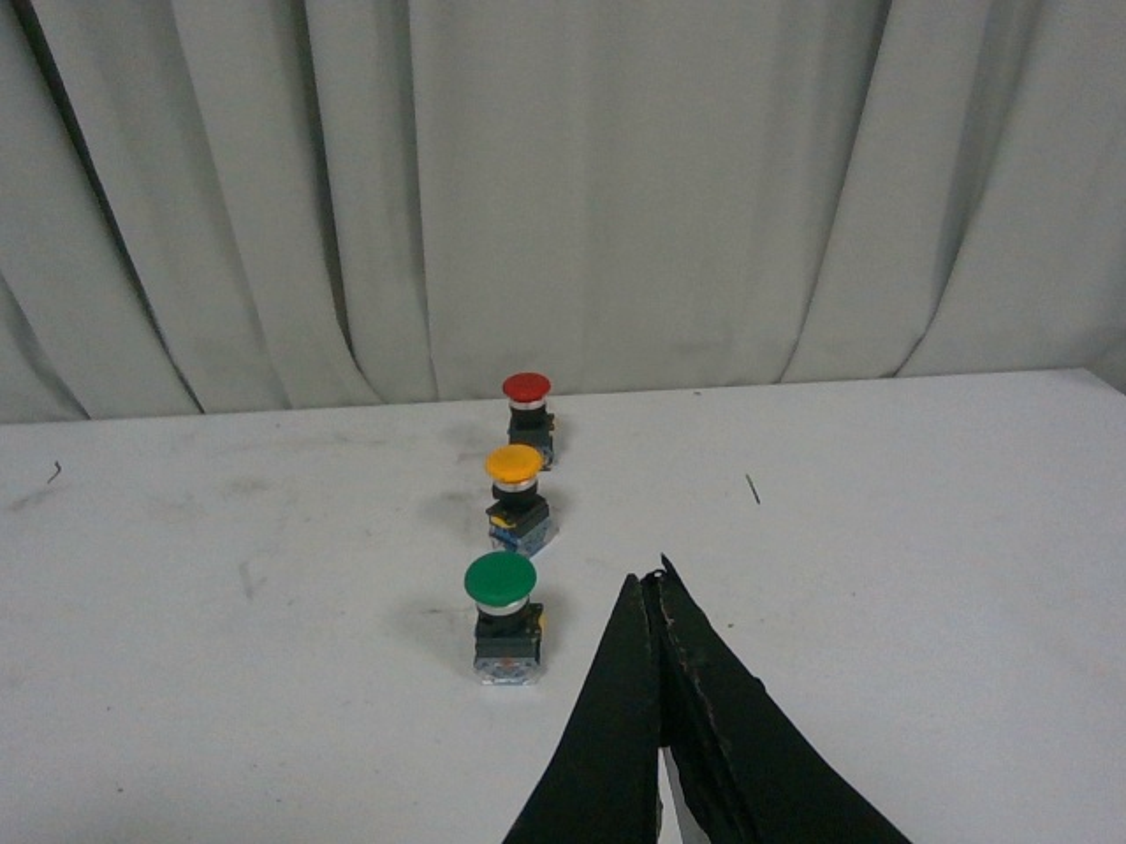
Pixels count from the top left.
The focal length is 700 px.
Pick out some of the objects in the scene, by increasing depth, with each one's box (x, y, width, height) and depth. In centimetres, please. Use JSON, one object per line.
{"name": "green push button", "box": [464, 550, 73, 57], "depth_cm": 36.6}
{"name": "yellow push button", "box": [486, 445, 58, 39], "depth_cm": 45.7}
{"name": "gray curtain", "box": [0, 0, 1126, 420], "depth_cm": 53.7}
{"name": "red push button", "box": [503, 373, 48, 31], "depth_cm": 54.8}

